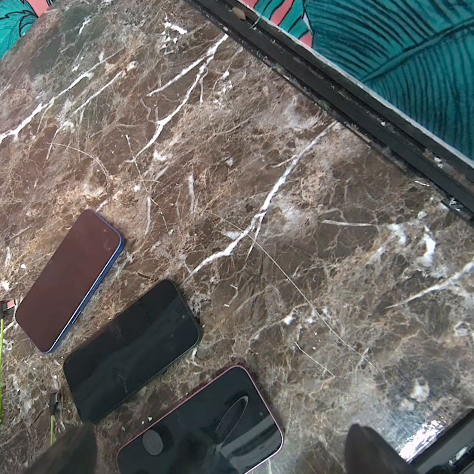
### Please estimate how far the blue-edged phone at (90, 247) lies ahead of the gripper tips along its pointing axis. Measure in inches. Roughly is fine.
Close to 10 inches.

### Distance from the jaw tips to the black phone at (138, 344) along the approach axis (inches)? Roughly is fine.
The black phone at (138, 344) is 7 inches ahead.

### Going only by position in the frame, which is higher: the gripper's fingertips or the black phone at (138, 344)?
In the frame, the black phone at (138, 344) appears higher than the gripper's fingertips.

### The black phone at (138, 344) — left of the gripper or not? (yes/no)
yes

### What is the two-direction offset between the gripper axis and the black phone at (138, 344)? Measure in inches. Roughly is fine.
Move the gripper 3 inches to the left and 5 inches down.

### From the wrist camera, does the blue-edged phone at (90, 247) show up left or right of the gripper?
left

